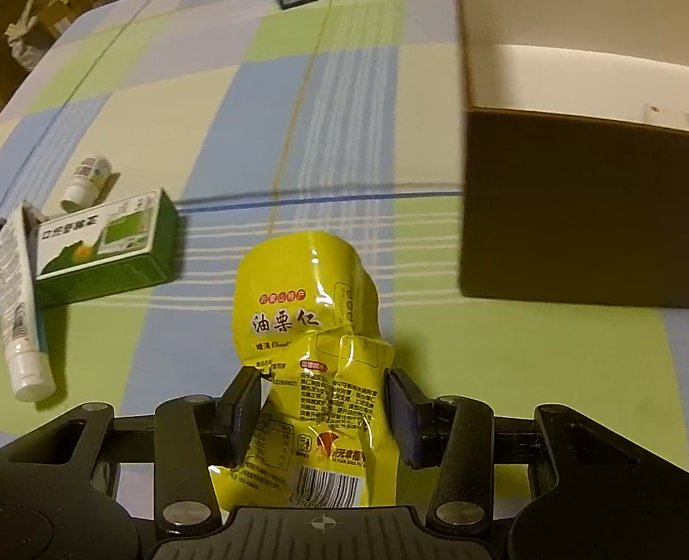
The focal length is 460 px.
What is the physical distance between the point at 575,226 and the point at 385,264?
110mm

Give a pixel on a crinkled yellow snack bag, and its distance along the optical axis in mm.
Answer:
[312, 316], 137 mm

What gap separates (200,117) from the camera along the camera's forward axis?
358 mm

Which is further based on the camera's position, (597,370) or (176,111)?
(176,111)

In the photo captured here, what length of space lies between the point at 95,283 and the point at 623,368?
30.6 cm

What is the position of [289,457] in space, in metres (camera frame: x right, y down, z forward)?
(-0.014, 0.048, 0.121)

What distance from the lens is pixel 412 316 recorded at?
0.776ft

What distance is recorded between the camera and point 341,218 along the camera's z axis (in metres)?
0.28

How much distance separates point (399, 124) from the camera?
0.31 meters

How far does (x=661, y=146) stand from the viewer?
127 millimetres

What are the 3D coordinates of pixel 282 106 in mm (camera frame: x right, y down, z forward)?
(-47, -135, 345)

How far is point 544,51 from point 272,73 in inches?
9.22

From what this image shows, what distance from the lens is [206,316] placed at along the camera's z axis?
0.26 meters

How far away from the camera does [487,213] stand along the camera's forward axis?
180 millimetres

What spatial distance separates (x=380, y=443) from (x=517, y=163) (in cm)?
10.3

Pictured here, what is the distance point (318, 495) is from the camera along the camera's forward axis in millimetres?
116

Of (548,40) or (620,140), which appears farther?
(548,40)

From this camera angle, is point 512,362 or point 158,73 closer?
point 512,362
